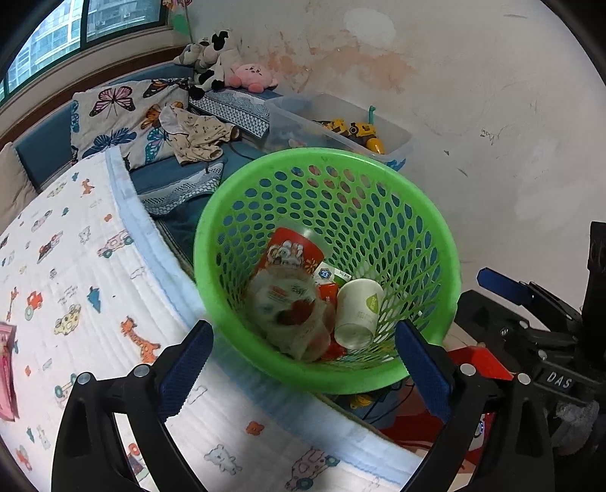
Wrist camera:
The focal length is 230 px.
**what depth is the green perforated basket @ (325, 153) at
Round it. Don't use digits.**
Twenty-seven centimetres.

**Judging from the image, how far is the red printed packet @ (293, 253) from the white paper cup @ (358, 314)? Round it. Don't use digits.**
Eleven centimetres.

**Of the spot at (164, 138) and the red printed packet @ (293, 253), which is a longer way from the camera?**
The spot at (164, 138).

